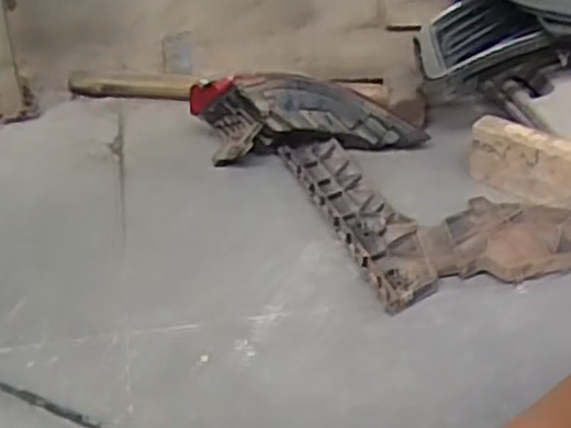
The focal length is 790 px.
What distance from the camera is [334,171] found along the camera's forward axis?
3.737ft

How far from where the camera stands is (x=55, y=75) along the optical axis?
1613 mm

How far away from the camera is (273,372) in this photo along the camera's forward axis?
823 millimetres

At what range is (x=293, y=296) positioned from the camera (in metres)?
0.93

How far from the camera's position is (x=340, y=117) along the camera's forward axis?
1.19 meters

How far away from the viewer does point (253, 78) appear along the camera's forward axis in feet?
3.81

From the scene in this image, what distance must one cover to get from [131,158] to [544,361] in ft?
2.37

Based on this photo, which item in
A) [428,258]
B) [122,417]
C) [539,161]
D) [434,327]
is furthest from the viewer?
[539,161]

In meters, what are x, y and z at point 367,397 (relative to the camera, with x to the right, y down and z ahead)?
(0.083, 0.184, 0.784)

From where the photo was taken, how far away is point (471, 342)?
845 millimetres

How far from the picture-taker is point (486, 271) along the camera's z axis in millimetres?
942

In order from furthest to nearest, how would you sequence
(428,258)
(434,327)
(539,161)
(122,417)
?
1. (539,161)
2. (428,258)
3. (434,327)
4. (122,417)

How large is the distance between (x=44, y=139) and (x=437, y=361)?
76.0 centimetres

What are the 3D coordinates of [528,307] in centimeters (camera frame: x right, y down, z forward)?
(28.8, 11.1, 90.5)

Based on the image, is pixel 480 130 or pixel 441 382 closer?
pixel 441 382

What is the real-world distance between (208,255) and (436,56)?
497mm

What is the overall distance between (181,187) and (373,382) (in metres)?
0.48

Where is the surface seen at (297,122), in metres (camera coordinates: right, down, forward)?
(0.020, -0.137, 1.179)

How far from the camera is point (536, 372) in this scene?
2.644 ft

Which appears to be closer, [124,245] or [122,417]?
[122,417]

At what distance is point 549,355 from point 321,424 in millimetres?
266

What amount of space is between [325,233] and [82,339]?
327mm

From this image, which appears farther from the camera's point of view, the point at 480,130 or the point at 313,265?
the point at 480,130
